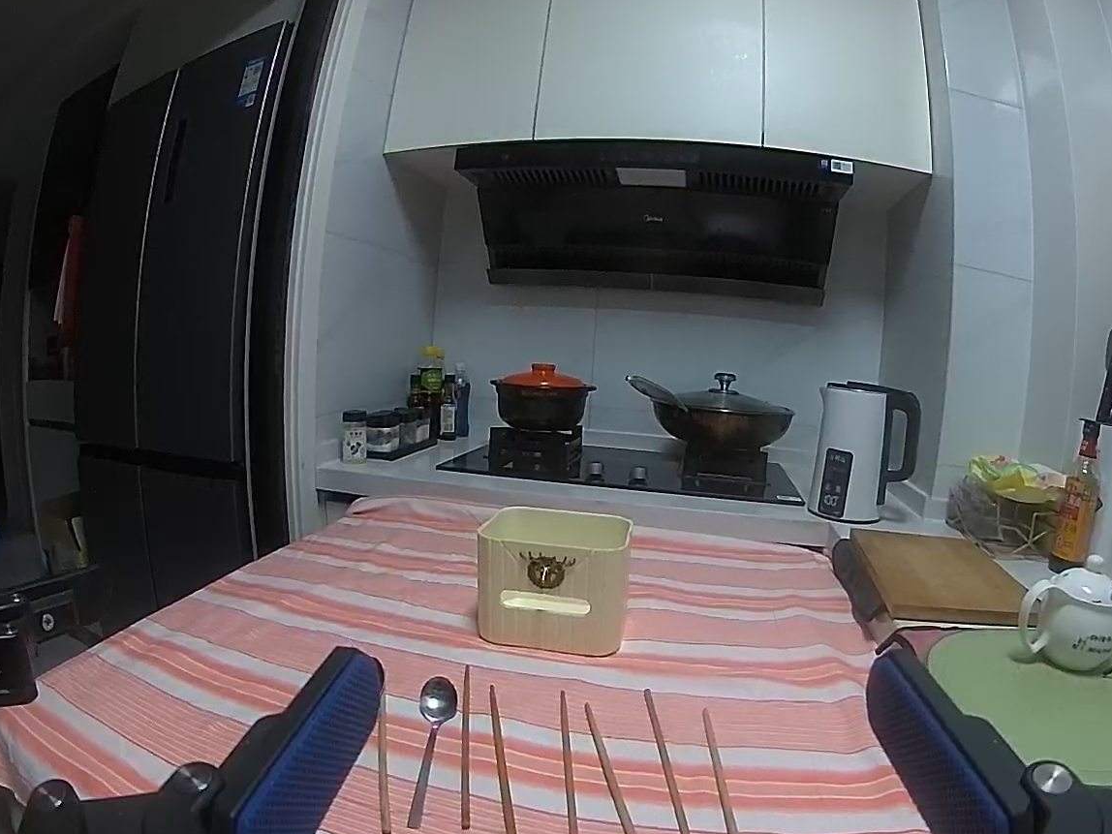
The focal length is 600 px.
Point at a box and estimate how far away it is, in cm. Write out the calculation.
Location: (554, 595)
Endpoints: (479, 574), (626, 588)
Span in the image = √((626 - 479)² + (588 - 574)²) = 148 px
Real span ≈ 16.0 cm
Distance from the camera = focal length × real span / span in the image = 600 × 16.0 / 148 = 64.9 cm
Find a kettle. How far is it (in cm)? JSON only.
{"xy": [858, 447], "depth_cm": 100.2}
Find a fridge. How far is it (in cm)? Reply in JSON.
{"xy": [176, 346], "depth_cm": 112.5}
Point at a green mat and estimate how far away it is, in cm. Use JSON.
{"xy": [1105, 710], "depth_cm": 36.9}
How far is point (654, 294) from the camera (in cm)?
160.0
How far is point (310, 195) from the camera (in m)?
1.00
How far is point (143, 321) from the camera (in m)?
1.14
